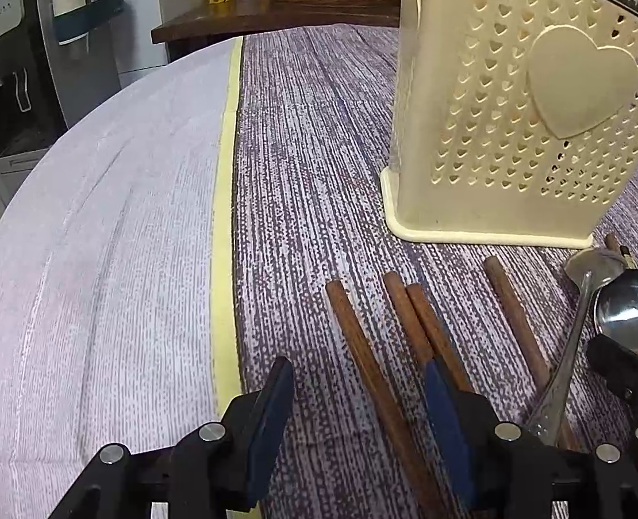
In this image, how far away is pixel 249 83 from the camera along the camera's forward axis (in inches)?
11.92

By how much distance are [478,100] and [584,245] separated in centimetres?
12.3

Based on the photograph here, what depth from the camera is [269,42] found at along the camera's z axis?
1.260 ft

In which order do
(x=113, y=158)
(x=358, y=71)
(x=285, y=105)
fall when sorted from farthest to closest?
(x=358, y=71), (x=285, y=105), (x=113, y=158)

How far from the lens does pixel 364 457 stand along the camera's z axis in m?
0.108

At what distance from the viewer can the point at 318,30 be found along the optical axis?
423 millimetres

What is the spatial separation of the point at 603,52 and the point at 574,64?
0.58 inches

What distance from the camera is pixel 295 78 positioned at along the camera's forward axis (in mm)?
311

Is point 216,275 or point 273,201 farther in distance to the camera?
point 273,201

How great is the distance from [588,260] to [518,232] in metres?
0.044

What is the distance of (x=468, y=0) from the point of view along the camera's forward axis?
3.27 inches

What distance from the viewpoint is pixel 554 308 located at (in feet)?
0.471

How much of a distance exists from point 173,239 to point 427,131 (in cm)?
13.5

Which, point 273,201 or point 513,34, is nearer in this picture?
point 513,34

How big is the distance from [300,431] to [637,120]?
0.646ft

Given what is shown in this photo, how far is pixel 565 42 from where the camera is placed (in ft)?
0.278

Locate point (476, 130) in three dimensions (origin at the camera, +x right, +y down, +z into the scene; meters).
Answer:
(0.061, -0.052, 0.124)

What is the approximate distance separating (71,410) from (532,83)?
227mm

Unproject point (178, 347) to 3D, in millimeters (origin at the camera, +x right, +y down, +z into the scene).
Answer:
(-59, 36, 137)

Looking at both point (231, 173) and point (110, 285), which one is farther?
point (231, 173)

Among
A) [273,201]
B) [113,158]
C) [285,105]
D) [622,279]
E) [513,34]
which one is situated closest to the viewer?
[513,34]

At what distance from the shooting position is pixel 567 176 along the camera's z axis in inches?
5.29

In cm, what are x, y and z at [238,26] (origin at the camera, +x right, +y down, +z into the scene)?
(-18.0, -48.4, 61.2)
